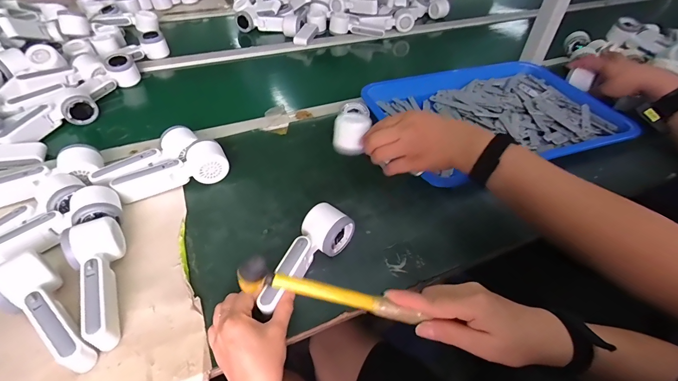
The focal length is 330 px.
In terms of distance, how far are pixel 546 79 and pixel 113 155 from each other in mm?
929

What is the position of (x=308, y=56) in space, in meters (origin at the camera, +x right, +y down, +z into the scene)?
(-0.089, -0.395, 0.976)

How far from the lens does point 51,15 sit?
2.771 feet

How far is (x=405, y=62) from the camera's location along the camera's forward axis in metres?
1.333

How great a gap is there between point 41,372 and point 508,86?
943 mm

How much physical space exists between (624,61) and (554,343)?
0.676 meters

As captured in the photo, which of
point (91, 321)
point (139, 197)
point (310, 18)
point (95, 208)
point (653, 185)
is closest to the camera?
point (91, 321)

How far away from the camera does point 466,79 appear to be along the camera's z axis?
2.671 feet

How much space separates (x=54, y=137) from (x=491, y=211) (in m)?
0.821

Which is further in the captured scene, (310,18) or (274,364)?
(310,18)

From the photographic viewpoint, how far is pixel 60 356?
32.7 cm

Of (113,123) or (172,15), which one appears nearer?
(113,123)

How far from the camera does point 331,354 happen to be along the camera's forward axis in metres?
0.560

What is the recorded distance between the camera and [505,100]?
2.415 feet

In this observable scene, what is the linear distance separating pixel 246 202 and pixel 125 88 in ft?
1.605

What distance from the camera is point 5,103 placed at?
0.630 m

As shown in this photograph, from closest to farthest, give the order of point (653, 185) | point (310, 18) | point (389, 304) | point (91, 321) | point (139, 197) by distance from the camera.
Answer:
1. point (389, 304)
2. point (91, 321)
3. point (139, 197)
4. point (653, 185)
5. point (310, 18)

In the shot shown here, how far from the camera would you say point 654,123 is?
649mm

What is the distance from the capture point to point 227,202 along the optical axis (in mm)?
526

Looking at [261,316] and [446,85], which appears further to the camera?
[446,85]

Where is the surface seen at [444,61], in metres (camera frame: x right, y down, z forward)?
(0.404, -0.492, 1.263)

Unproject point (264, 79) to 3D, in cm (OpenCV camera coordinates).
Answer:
(-25.6, -38.1, 113.3)

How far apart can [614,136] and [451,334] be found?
582 millimetres
